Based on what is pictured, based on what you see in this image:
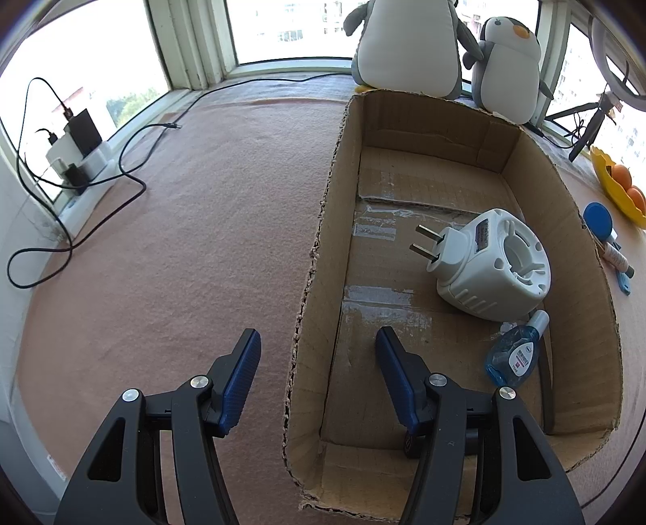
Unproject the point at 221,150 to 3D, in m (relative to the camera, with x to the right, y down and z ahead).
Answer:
(-0.108, -0.132, 0.239)

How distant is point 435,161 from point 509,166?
84mm

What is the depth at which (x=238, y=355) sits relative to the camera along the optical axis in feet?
0.302

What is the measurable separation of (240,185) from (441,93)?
33.3 cm

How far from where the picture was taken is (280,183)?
19.9 cm

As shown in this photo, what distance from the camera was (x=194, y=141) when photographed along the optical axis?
26.0 cm

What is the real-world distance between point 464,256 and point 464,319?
42 millimetres

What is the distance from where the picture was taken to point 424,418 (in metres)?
0.062

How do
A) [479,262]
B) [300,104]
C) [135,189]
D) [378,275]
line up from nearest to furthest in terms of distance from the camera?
[479,262]
[378,275]
[135,189]
[300,104]

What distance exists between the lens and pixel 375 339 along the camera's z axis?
127 millimetres

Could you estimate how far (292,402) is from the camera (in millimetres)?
63

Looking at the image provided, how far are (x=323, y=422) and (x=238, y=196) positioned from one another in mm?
177

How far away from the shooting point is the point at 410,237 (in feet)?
0.522

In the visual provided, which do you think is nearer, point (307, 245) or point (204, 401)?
point (204, 401)

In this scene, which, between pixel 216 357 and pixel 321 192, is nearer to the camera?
pixel 216 357

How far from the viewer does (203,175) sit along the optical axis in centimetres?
21.8

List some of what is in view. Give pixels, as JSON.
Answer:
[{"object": "open cardboard box", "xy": [525, 161]}, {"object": "small clear blue bottle", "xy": [513, 355]}]

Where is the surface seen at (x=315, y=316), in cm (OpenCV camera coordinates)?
(-0.1, 1.7, 8.8)
